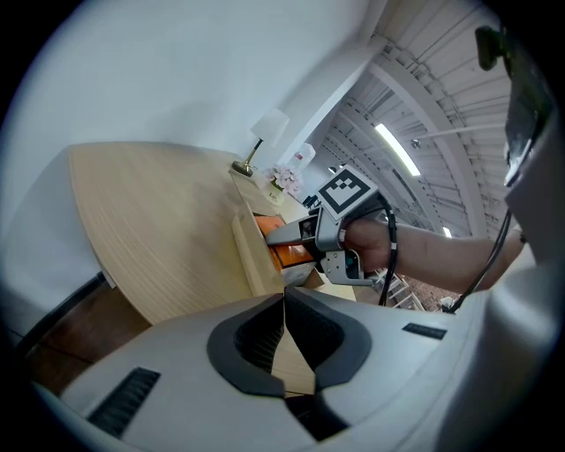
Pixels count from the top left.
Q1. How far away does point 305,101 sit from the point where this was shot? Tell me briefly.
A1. Along the camera's viewing axis, point 305,101 is 96 cm out.

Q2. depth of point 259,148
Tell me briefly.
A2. In camera coordinates, point 259,148 has a depth of 118 cm.

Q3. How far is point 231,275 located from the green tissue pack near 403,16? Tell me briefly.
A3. This image doesn't seem to have a green tissue pack in it.

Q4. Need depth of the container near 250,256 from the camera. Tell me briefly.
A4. The container near 250,256 appears at a camera distance of 24 cm.

